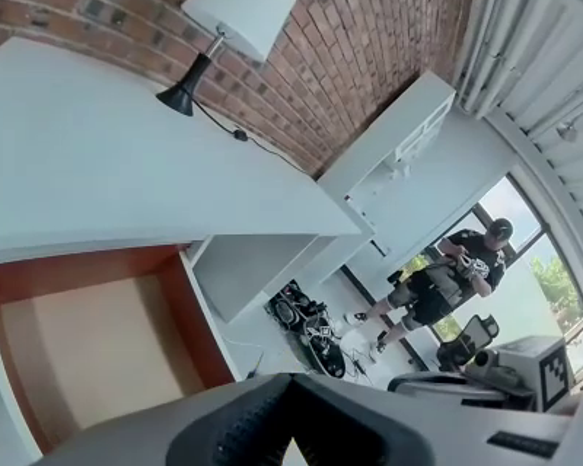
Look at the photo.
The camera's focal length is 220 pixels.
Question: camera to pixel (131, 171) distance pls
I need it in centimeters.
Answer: 19.6 cm

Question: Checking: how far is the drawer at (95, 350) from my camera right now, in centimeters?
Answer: 23.0 cm

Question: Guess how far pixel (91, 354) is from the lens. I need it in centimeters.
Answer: 22.1 cm

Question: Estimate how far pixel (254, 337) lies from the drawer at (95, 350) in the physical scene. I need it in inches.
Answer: 36.7 in

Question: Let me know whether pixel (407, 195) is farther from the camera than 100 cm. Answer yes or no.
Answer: Yes

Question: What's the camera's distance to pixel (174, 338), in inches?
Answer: 13.6 in

